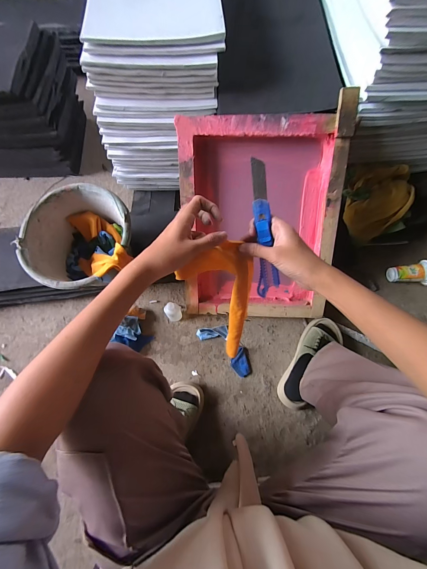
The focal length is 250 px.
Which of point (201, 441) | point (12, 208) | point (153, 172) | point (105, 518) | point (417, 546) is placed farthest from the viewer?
point (12, 208)

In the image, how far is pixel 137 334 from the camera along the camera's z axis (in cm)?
68.7

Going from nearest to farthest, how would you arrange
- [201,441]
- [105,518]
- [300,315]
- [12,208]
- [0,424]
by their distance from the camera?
[0,424] → [105,518] → [201,441] → [300,315] → [12,208]

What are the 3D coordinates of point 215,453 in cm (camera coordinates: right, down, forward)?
(0.4, 40.6, 60.7)

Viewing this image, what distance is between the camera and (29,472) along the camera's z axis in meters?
0.192

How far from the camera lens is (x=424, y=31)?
0.440 m

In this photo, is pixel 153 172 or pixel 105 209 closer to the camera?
pixel 105 209

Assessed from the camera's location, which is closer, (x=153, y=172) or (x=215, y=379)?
(x=215, y=379)

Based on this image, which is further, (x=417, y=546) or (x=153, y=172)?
(x=153, y=172)

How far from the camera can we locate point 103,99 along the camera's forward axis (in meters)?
0.607

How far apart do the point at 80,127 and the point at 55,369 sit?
1.012 metres

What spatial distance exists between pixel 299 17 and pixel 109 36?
0.536 m

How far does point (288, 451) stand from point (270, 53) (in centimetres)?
99.1

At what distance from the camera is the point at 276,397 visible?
2.139ft

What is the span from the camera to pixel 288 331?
711 millimetres

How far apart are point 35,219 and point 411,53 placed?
0.838 meters

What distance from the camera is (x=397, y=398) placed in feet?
1.004

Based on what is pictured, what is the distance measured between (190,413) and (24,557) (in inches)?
17.39

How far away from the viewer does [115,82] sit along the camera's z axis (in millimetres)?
576

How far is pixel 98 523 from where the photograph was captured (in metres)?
0.289

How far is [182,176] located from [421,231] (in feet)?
2.471

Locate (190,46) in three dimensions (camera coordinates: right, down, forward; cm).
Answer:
(-4.9, -50.1, 53.1)

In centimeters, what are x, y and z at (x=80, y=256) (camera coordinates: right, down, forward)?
(-35.0, -7.5, 66.4)
